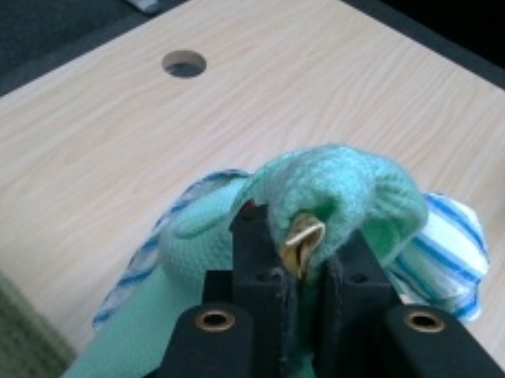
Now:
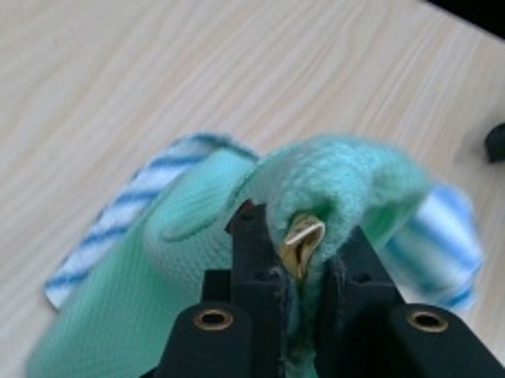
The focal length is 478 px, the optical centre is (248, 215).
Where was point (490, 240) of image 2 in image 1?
out of view
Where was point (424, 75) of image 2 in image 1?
[493, 132]
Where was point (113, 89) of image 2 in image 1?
[326, 130]
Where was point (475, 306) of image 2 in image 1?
out of view
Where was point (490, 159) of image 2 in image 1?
out of view
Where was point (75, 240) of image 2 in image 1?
hidden
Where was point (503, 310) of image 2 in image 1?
out of view
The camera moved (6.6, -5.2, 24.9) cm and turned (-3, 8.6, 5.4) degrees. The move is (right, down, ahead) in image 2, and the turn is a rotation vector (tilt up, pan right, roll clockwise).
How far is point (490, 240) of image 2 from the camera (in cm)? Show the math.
In image 1: out of view, so can't triangulate
Depth ≈ 23.8 cm
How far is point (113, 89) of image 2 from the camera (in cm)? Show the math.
In image 1: (326, 130)
Lens distortion: small
With the camera's turn undone = (326, 130) rotated by (3, -8.6, -5.4) degrees = (245, 101)
Shift in x = 245 − 113 = 132 px
Pixels from centre = 245 − 248 = -3 px
Depth = (focal length × move right − pixels from centre × move ahead) / shift = (478 × 6.6 − (-3) × 24.9) / 132 = (3154.8 − (-74.7)) / 132 = 3229.5 / 132 = 24.5 cm
